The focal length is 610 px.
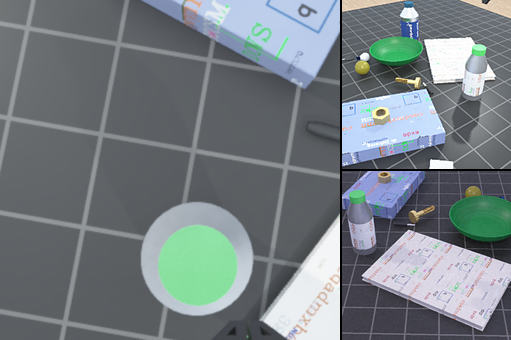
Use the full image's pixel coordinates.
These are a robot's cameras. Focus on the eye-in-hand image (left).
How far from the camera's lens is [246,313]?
358 millimetres

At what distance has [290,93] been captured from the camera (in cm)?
36.8

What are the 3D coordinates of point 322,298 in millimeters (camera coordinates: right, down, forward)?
(87, 74, 346)

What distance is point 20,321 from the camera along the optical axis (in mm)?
363

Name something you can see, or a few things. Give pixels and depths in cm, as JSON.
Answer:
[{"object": "bottle", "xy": [197, 259], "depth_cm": 23.2}]

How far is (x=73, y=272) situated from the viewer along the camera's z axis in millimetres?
364

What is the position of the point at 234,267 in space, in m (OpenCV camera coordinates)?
(0.025, 0.037, 0.231)

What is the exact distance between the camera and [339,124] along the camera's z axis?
1.198 ft

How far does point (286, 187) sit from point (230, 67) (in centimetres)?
8.1

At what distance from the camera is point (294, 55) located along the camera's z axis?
336 mm

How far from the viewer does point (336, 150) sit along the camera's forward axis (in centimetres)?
36.4

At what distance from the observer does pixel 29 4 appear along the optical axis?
14.86 inches
